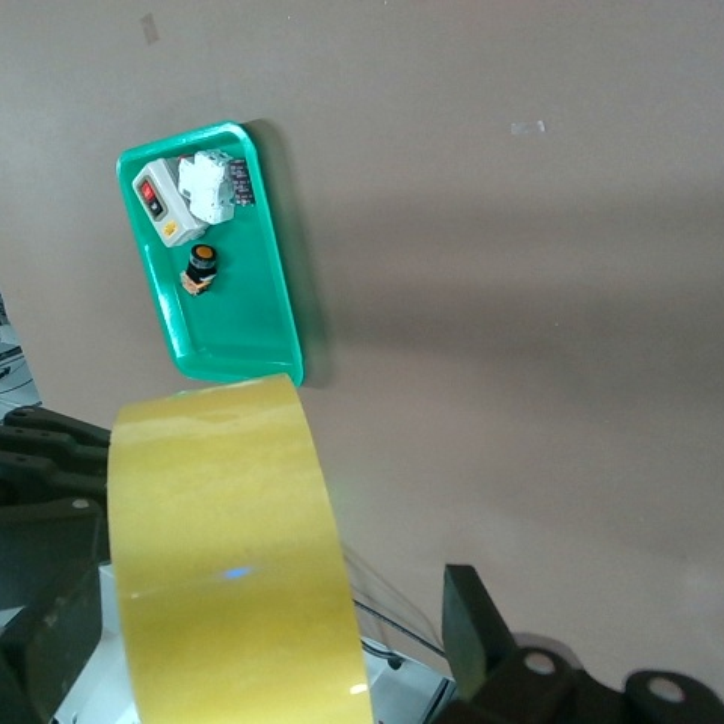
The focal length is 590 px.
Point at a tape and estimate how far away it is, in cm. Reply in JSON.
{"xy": [230, 572], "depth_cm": 11.7}
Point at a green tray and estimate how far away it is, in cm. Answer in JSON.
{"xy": [233, 332], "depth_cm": 83.2}
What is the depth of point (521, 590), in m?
0.704
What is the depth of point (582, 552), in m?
0.630
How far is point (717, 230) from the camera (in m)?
0.442
